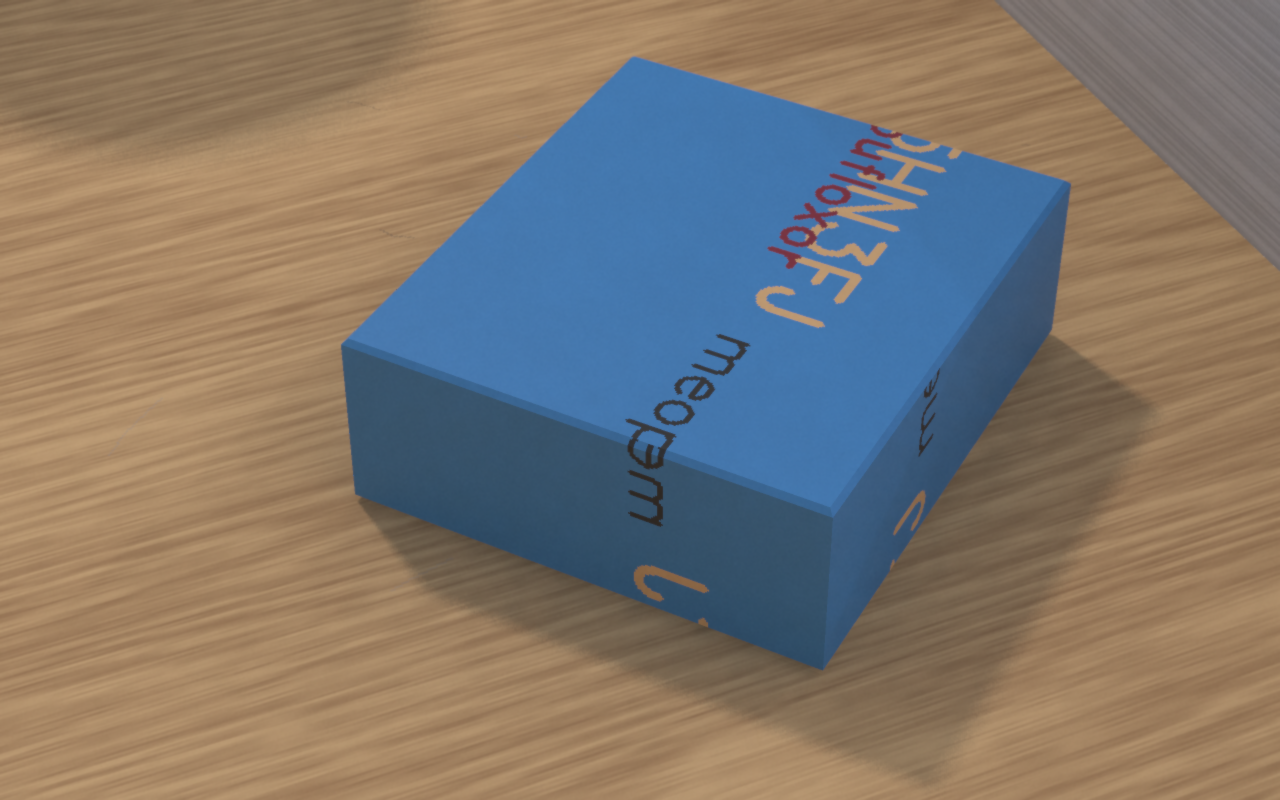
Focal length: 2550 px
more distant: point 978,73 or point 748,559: point 978,73
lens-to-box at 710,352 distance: 345 millimeters
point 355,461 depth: 360 millimeters
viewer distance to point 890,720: 332 millimeters
